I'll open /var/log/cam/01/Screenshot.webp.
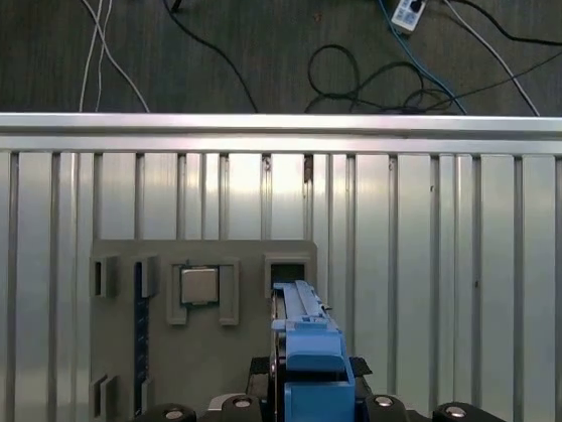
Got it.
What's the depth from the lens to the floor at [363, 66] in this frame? 48.8in
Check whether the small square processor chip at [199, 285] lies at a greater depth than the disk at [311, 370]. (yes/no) yes
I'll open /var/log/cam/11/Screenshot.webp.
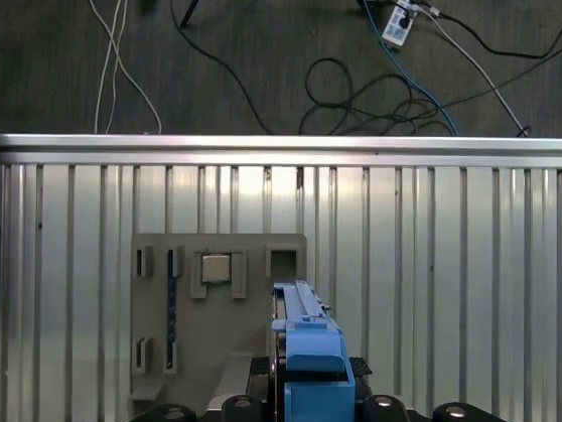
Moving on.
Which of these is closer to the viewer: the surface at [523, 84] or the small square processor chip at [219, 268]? the small square processor chip at [219, 268]
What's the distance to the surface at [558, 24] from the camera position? 53.9in
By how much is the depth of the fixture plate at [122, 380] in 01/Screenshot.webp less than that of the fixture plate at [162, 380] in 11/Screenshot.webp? 4.2in
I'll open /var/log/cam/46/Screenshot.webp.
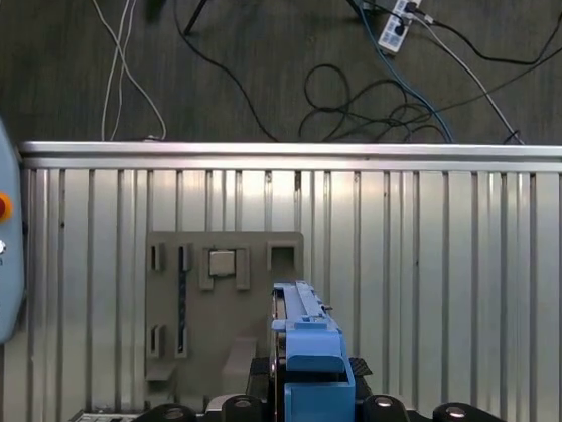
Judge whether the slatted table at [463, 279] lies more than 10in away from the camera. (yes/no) yes
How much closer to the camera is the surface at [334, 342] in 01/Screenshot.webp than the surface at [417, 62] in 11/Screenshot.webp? 48.1in
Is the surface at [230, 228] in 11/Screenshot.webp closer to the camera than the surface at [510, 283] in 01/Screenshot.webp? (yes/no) no
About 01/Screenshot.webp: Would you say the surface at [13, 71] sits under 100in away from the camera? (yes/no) yes
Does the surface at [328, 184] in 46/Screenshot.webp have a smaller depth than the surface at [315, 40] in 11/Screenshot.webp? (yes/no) yes
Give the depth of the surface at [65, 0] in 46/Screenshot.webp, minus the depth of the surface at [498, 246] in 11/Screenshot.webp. 36.6in
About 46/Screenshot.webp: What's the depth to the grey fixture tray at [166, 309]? 20.6in
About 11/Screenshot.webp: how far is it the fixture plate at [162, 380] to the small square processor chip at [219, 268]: 5.9in
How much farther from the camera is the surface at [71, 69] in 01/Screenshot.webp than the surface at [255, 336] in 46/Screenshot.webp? 28.2in
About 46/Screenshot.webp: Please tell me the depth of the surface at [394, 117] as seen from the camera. 55.0in
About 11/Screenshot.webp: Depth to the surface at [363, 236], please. 19.2in
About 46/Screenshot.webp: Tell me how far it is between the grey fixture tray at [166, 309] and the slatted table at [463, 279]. 15.7in
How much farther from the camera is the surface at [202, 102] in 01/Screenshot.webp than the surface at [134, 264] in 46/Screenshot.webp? 27.4in
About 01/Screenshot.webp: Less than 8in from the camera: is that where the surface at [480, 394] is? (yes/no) no
